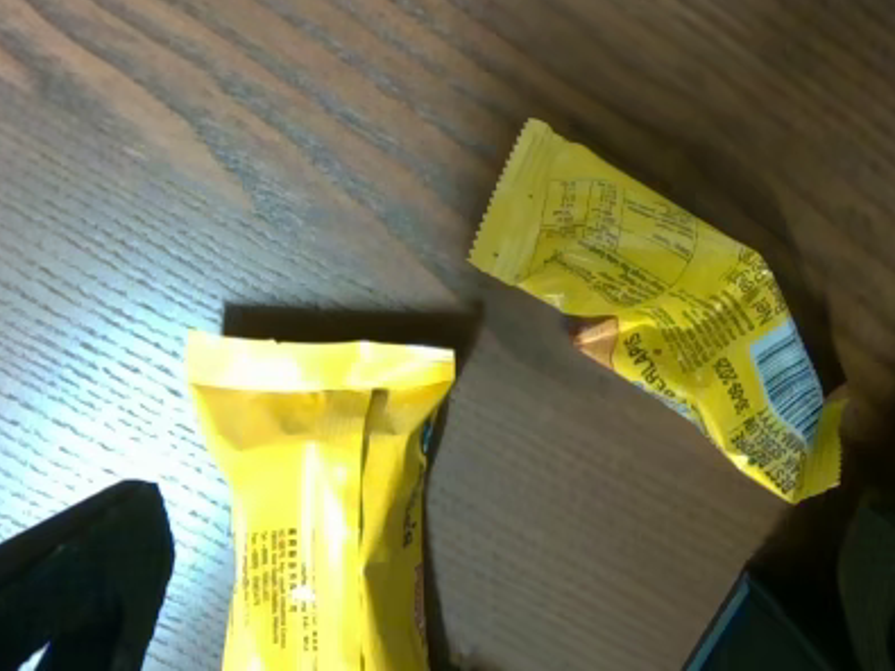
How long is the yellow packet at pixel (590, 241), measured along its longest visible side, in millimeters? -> 101mm
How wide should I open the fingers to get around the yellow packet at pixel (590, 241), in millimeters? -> 42mm
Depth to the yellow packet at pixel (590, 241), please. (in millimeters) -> 162mm
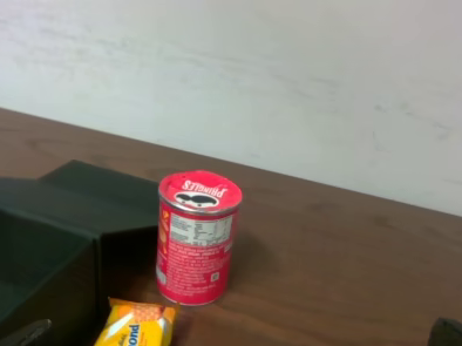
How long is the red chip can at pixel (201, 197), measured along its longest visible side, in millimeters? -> 119mm
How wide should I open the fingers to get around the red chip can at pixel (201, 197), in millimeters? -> 61mm
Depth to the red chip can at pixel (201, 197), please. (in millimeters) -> 313mm
